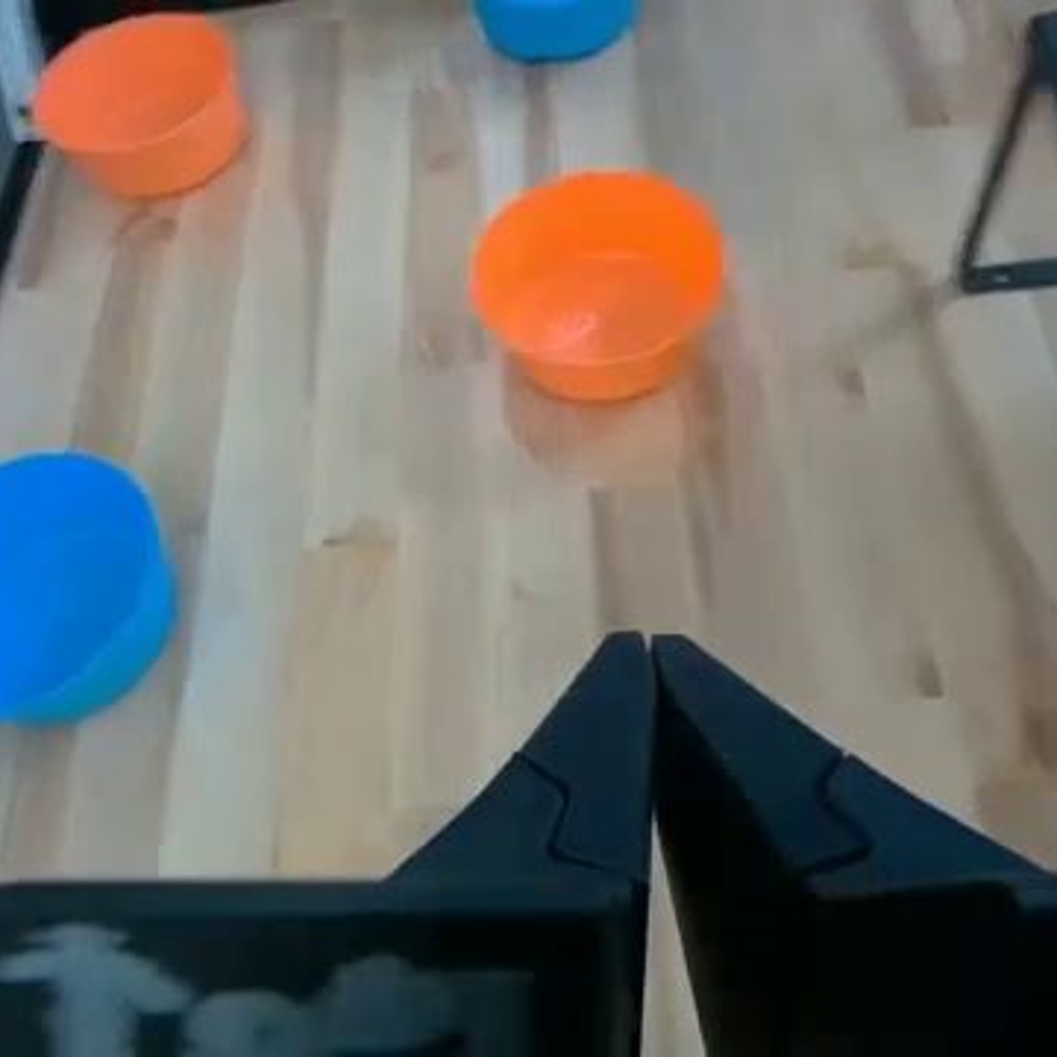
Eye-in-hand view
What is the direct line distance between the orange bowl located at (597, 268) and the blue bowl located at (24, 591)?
30.9 centimeters
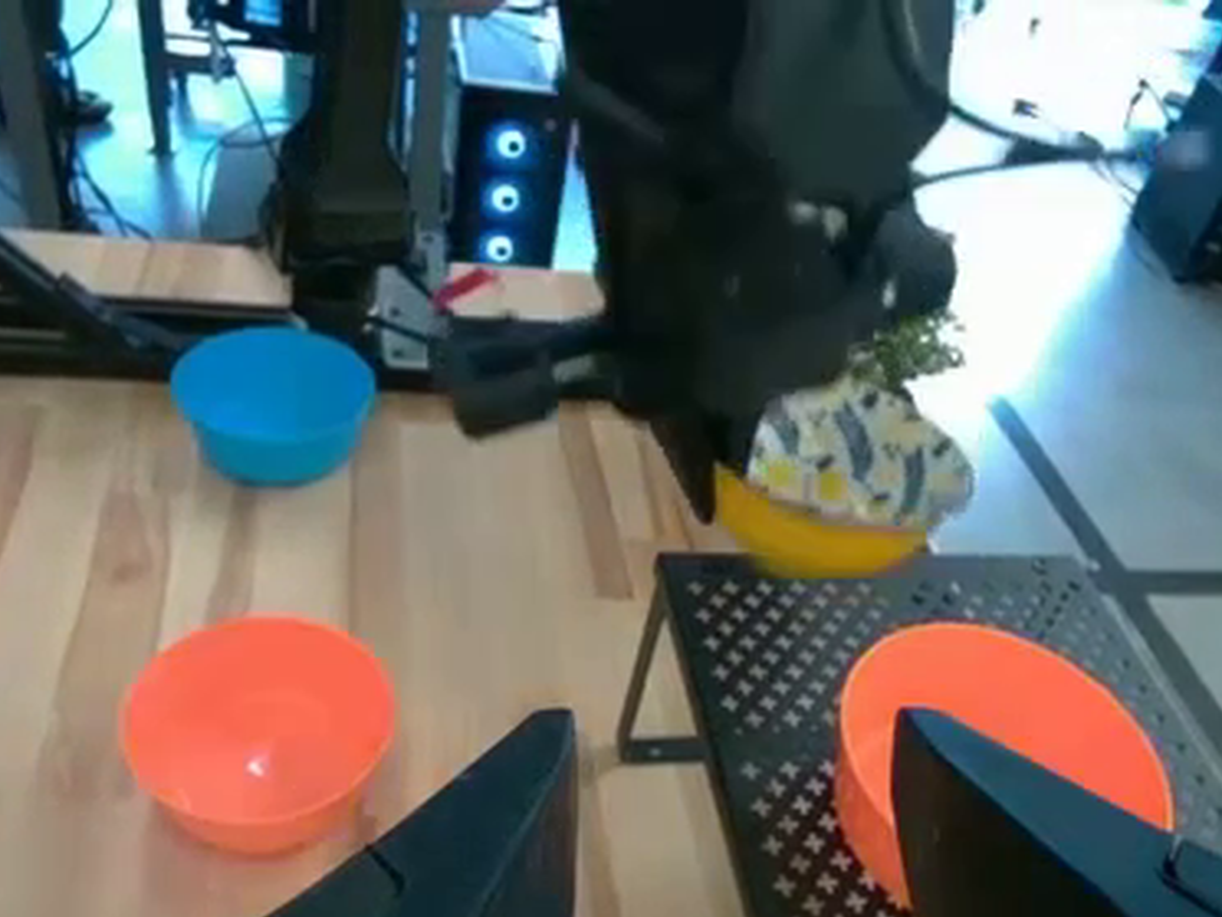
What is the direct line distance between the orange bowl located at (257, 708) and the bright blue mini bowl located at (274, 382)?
26.2 centimeters
